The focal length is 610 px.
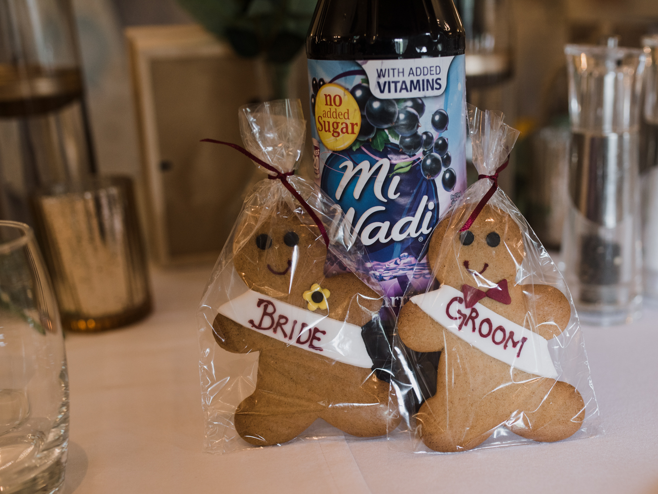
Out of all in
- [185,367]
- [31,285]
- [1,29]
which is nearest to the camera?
[31,285]

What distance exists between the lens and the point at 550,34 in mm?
1003

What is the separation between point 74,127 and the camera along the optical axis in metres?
0.83

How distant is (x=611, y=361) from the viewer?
567 mm

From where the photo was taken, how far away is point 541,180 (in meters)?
0.81

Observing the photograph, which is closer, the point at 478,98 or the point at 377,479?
the point at 377,479

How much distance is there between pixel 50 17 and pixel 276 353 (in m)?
0.58

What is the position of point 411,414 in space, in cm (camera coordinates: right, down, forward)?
(6, 13, 47)

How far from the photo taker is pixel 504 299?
0.45 meters

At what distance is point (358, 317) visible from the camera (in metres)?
0.46

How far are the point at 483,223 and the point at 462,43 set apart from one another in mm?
135

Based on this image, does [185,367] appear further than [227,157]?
No

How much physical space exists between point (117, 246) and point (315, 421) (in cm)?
32

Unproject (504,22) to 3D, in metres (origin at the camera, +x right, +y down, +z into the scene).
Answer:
(0.24, -0.31, 0.84)

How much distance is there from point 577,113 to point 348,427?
0.39m

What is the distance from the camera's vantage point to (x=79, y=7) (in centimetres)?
90

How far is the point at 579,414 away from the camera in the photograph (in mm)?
450

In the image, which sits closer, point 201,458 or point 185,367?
point 201,458

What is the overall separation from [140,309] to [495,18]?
0.60 m

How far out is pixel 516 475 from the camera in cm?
42

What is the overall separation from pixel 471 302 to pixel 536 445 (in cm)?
12

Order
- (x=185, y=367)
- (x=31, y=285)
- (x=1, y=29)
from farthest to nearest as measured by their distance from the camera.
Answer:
(x=1, y=29) > (x=185, y=367) > (x=31, y=285)

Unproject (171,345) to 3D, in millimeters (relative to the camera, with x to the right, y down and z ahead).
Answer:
(-167, 105, 658)
